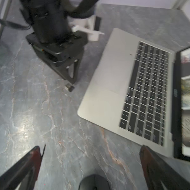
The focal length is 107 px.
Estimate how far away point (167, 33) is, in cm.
39.6
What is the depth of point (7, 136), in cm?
20.3
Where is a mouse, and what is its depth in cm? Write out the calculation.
Location: (93, 182)
Edges: (80, 181), (108, 181)
Apparent size = 108 − 80 = 28 px
True size ≈ 4.8 cm
Distance from the camera = focal length × true size ÷ apparent size = 107 × 4.8 ÷ 28 = 18.3 cm
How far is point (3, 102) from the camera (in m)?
0.227
